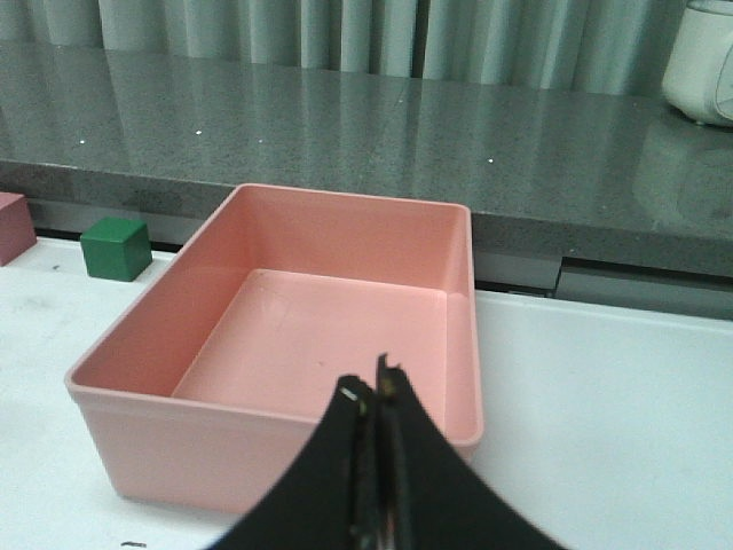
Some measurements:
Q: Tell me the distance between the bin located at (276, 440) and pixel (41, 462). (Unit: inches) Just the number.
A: 7.7
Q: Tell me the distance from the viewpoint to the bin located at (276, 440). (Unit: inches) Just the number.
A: 12.4
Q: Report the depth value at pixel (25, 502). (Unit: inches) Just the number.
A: 14.4
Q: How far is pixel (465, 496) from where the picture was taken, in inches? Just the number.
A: 2.8
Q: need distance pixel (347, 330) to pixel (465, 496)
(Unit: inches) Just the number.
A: 18.4
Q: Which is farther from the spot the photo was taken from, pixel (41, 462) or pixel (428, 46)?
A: pixel (428, 46)
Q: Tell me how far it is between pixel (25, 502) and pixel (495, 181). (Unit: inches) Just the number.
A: 20.9
